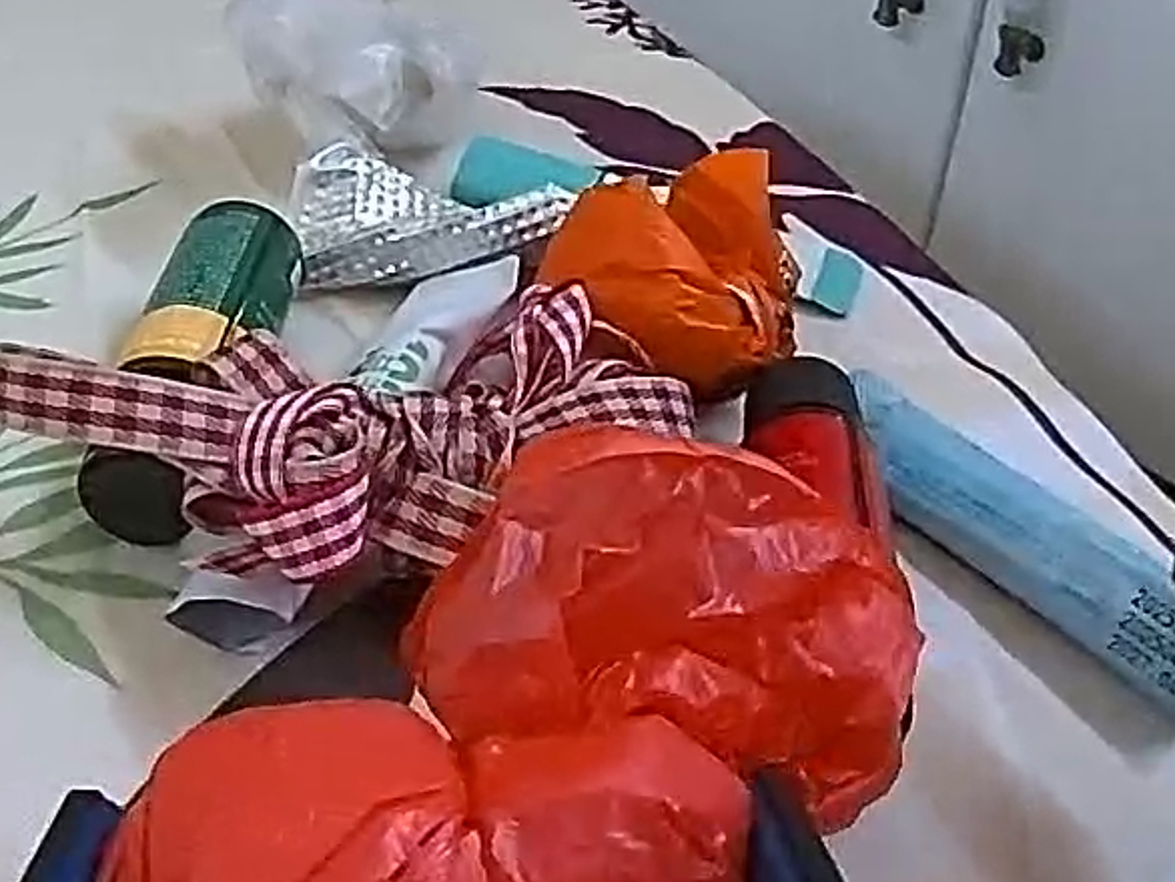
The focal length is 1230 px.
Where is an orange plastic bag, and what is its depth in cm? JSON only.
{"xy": [632, 576], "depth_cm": 11.9}
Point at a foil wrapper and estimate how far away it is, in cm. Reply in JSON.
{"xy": [365, 223], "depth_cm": 23.2}
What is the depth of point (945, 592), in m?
0.178
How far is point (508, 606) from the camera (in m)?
0.120
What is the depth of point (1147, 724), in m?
0.157
